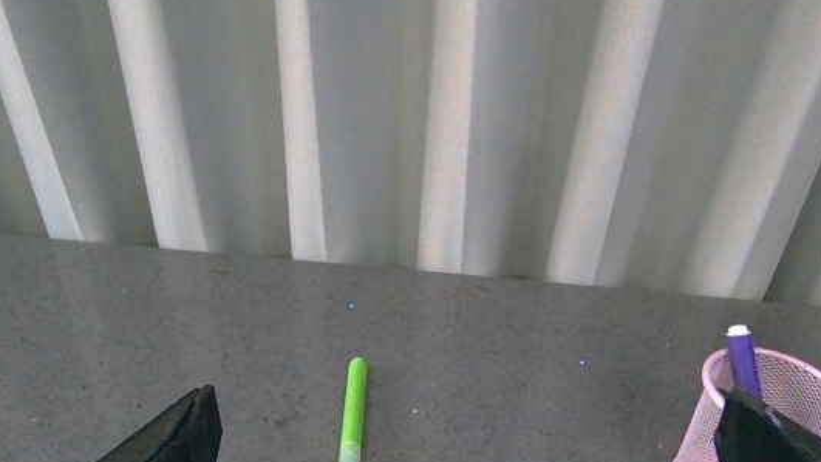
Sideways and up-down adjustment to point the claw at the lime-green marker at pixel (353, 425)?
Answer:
left: 4.9 centimetres; down: 25.8 centimetres
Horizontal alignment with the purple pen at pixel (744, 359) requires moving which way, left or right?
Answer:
right
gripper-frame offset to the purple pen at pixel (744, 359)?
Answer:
right: 21.5 centimetres; down: 17.6 centimetres; forward: 24.8 centimetres
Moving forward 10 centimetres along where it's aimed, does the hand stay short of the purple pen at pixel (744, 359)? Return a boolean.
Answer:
true
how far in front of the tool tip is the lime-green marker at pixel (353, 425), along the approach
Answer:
27.5 centimetres
